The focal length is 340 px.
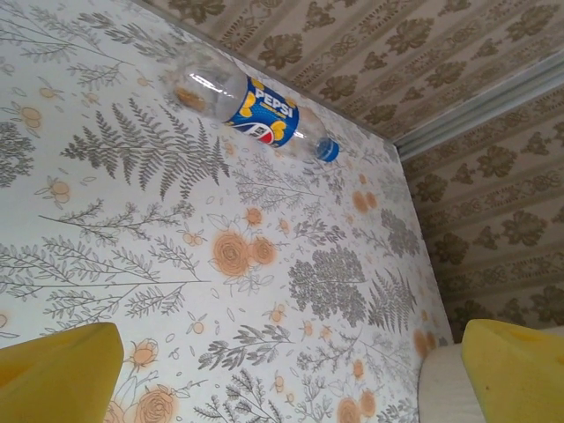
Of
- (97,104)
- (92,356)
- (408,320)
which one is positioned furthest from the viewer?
(408,320)

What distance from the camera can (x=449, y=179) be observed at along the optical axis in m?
0.742

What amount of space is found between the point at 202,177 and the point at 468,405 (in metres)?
0.423

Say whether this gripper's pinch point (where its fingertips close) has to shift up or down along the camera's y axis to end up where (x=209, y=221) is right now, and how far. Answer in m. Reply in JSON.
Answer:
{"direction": "up", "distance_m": 0.025}

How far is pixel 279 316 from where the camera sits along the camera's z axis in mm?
350

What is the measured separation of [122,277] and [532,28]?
0.679 meters

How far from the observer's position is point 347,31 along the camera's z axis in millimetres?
487

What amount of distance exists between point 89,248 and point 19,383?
0.206 m

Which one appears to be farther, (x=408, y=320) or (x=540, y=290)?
(x=540, y=290)

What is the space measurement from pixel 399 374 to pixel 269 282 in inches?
9.87

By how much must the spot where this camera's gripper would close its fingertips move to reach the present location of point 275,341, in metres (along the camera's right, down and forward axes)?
(-0.011, 0.092, 0.241)

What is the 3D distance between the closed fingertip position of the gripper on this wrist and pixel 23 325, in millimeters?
198

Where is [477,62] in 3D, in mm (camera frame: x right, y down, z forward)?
(336, -262, 593)

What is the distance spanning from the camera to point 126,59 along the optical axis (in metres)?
0.327

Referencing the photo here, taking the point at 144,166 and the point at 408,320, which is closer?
the point at 144,166

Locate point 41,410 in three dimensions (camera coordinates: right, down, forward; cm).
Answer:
(-4.7, 3.8, 6.6)

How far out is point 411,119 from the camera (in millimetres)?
734

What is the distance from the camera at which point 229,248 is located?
336 mm

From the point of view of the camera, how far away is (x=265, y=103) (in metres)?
0.362

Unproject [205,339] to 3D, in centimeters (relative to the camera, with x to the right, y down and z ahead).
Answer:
(-6.6, 10.6, 28.4)

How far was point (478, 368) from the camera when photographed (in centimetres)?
8.7

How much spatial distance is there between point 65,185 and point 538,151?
74.7 cm

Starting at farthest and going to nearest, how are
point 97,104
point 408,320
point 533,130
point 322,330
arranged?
point 533,130
point 408,320
point 322,330
point 97,104

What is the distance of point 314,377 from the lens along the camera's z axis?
1.160 ft

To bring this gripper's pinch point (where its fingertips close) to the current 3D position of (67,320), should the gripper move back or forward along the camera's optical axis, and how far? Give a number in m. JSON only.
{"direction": "forward", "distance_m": 0.128}

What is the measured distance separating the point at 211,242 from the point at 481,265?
583 mm

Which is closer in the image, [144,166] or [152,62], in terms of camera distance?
[144,166]
